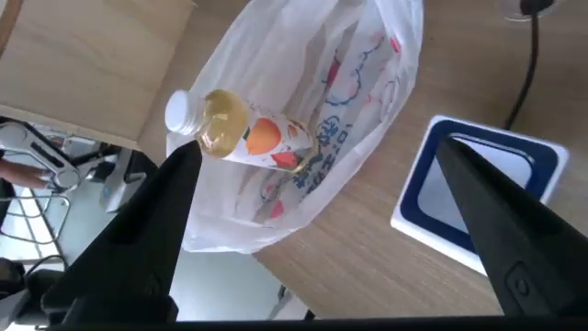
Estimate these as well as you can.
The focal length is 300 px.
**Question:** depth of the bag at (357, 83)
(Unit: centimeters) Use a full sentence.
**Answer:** The camera sees the bag at (357, 83) at a depth of 37.7 cm.

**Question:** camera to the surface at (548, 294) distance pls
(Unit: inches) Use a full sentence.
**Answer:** In camera coordinates, the surface at (548, 294) has a depth of 2.6 in.

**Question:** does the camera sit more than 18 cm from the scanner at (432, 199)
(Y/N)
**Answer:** Y

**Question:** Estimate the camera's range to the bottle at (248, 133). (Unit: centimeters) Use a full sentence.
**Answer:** Relative to the camera, the bottle at (248, 133) sits at a depth of 29.4 cm.

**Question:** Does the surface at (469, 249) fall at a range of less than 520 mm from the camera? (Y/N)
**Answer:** Y

